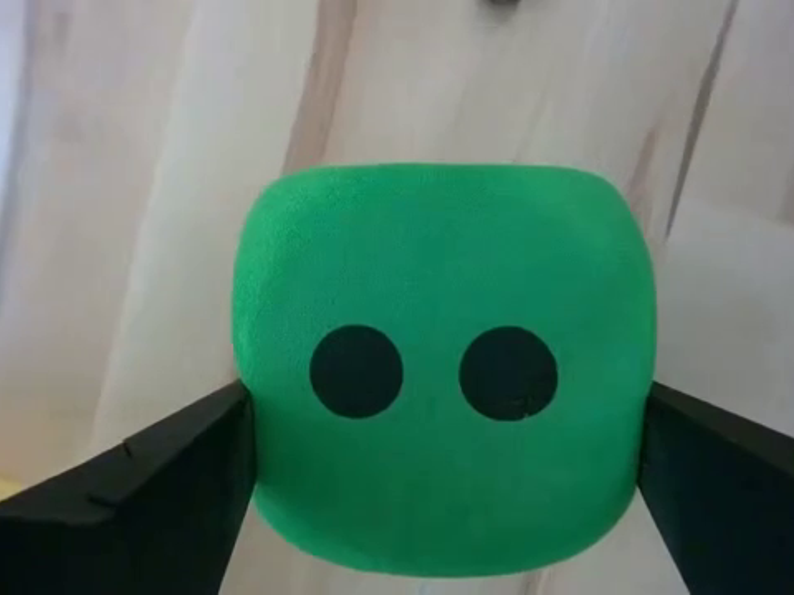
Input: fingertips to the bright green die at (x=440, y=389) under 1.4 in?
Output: Yes.
